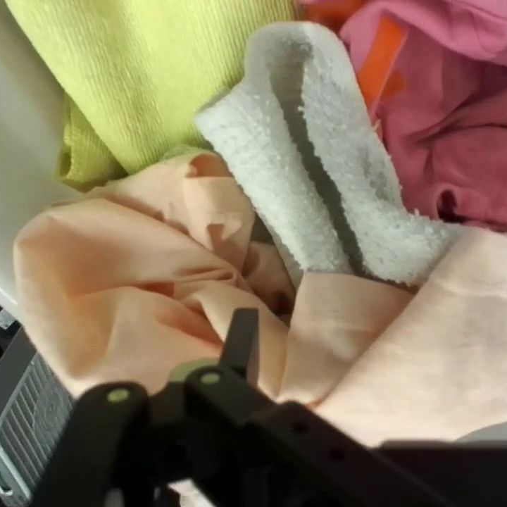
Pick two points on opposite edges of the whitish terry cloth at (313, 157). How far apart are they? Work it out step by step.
True size: about 9.5 cm
Opposite edges: (245, 53), (396, 281)
Size in the image = sqrt((396 - 245)^2 + (281 - 53)^2) = 273 px
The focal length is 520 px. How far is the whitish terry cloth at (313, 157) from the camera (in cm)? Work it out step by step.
Depth = focal length * true size / size in the image = 520 * 9.5 / 273 = 18.1 cm
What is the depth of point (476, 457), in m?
0.093
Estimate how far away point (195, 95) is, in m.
0.222
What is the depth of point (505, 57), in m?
0.186
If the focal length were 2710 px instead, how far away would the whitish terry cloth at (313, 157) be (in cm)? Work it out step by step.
Depth = focal length * true size / size in the image = 2710 * 9.5 / 273 = 94.3 cm
